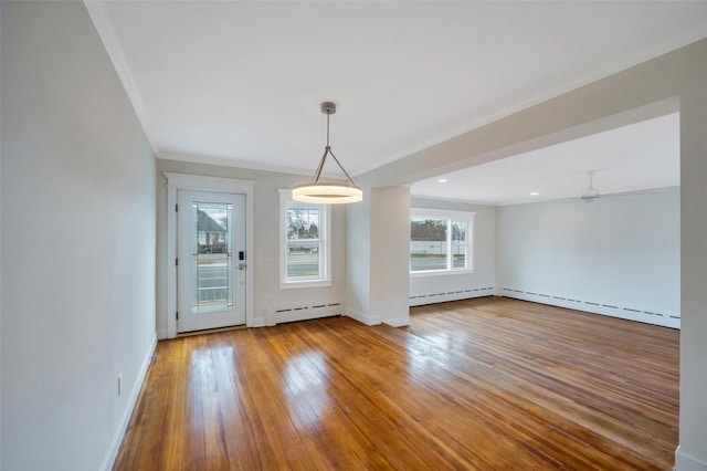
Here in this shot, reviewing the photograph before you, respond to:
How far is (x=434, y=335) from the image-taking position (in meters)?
4.66

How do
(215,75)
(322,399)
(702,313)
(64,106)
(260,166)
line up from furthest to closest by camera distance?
(260,166), (322,399), (215,75), (702,313), (64,106)

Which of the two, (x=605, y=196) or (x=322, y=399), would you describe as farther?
(x=605, y=196)

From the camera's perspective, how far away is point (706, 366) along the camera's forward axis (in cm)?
168

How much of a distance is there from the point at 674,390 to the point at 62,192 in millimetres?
4961

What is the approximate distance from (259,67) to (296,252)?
11.2ft

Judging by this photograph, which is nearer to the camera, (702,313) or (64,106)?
(64,106)

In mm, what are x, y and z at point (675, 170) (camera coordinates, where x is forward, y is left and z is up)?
(4438, -4706, 944)

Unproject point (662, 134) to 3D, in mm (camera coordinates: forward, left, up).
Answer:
(3020, -3070, 1005)

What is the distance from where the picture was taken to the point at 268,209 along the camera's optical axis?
16.0 feet

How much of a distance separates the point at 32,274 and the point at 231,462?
62.9 inches

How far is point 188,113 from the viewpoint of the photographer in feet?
9.39

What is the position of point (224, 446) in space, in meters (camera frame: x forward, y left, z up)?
(2.06, 0.87, -1.43)

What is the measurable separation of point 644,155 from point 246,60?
4.58 metres

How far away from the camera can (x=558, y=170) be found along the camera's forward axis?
180 inches

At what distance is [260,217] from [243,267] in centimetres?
81

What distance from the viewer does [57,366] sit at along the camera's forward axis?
1207mm

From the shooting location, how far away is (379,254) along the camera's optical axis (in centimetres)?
492

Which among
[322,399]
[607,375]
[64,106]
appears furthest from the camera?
[607,375]

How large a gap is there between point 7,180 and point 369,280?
428 centimetres

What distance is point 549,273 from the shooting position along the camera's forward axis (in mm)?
7277

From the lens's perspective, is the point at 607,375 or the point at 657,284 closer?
the point at 607,375

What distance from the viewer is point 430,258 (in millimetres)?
7430
